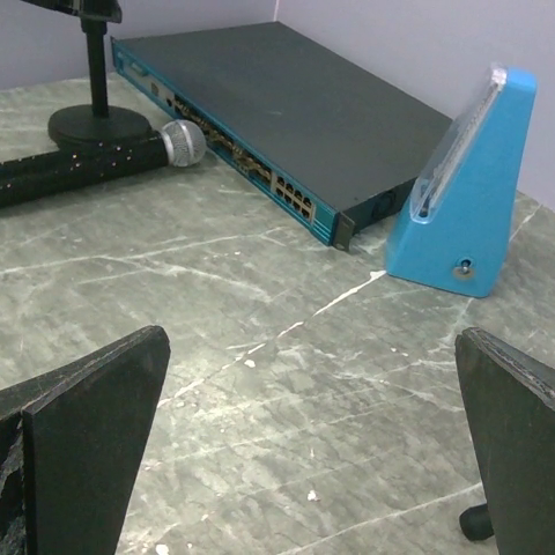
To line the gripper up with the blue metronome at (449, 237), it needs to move 11.3 centimetres right.
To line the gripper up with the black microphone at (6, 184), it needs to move 29.0 centimetres left.
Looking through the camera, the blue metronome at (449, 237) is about 45.9 centimetres away.
